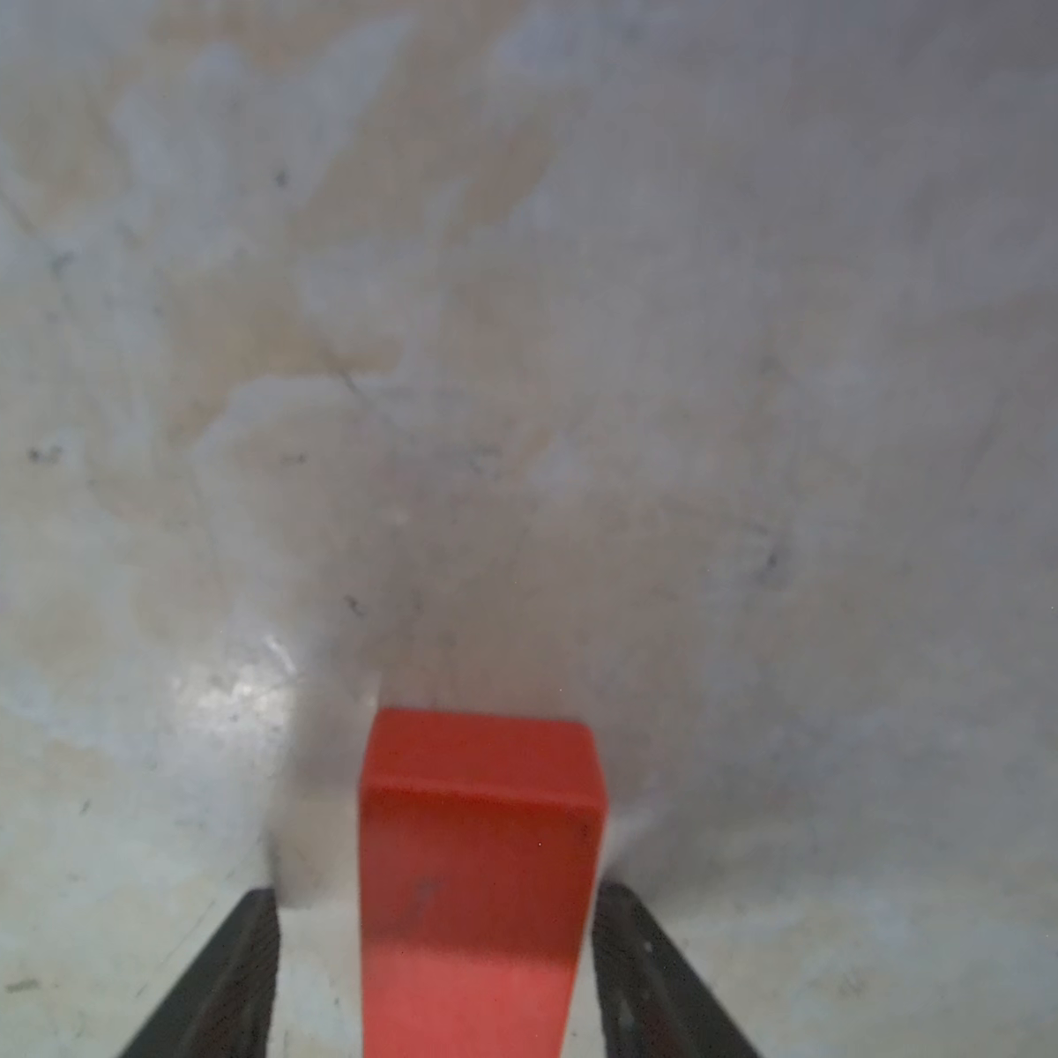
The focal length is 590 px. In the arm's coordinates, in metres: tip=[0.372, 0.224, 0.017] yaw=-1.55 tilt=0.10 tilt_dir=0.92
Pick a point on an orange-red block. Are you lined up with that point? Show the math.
Orange-red block: at (481, 871)
Where the gripper would land: (446, 891)
Gap right in the image ≈ 0.005 m
Gap up in the image ≈ 0.024 m
Image right, in the arm's axes = (cos(yaw), sin(yaw)) = (cos(-1.55), sin(-1.55)) = (0.021, -1.000)
Image up, in the arm's axes = (-sin(yaw), cos(yaw)) = (1.000, 0.021)
Move = gap right · image right + gap up · image up = 0.005 · (0.021, -1.000) + 0.024 · (1.000, 0.021) = (0.024, -0.004) m
Goal = tip + move = (0.372, 0.224) + (0.024, -0.004) = (0.396, 0.220) m
Length of the move = √(0.024² + (-0.004)²) = 0.024 m
Lined up (within 0.02 m)? 0.024 ≥ 0.02, so no
